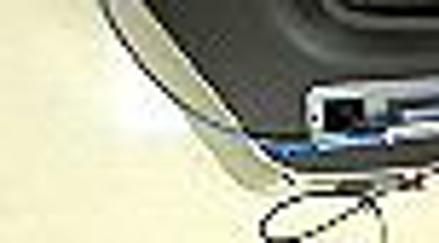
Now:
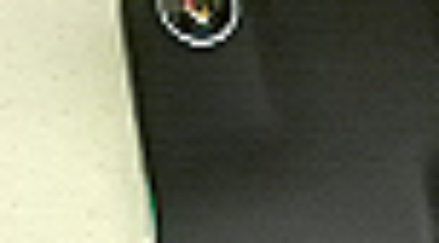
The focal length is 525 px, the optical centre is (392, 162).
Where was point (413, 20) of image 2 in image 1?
out of view
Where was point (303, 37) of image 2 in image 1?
out of view
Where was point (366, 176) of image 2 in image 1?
out of view
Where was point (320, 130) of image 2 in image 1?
out of view
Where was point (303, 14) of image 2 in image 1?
out of view
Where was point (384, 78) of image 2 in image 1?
out of view
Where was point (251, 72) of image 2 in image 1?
out of view
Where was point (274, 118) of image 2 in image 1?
out of view
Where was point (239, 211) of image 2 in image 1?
out of view
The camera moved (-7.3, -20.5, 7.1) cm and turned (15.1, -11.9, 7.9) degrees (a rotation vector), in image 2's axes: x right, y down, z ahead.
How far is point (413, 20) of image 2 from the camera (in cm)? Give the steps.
In image 1: out of view, so can't triangulate
Depth ≈ 40.4 cm
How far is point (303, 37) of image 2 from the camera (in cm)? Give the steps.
In image 1: out of view, so can't triangulate
Depth ≈ 38.5 cm
